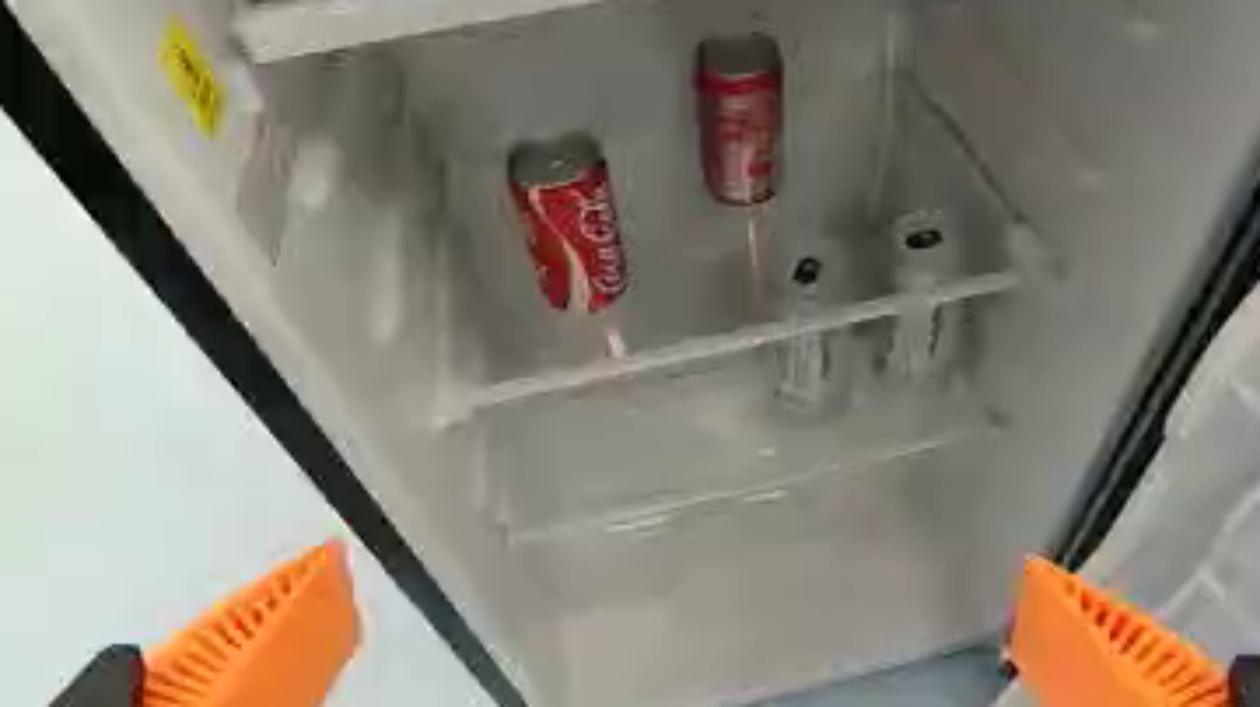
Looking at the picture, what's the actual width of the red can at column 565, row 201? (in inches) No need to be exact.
Roughly 2 in.
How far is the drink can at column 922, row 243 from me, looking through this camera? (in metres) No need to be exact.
Roughly 0.59 m.
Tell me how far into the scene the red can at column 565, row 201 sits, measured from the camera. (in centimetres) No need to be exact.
Roughly 47 cm.
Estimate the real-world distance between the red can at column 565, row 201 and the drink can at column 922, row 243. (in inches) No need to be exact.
Roughly 10 in.
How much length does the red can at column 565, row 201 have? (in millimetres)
Roughly 109 mm.
